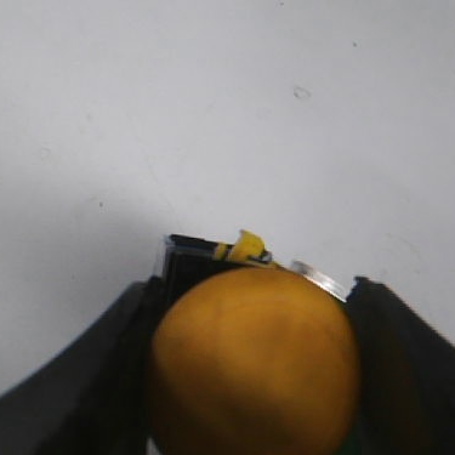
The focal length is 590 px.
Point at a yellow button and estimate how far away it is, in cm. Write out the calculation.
Pixel: (254, 381)
Endpoints: (148, 381), (358, 381)
Size in the image = 358 - 148 = 210 px
Physical size: about 3.7 cm
Depth = focal length * physical size / size in the image = 590 * 3.7 / 210 = 10.4 cm
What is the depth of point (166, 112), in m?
0.282
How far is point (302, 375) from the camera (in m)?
0.101
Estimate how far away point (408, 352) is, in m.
0.092
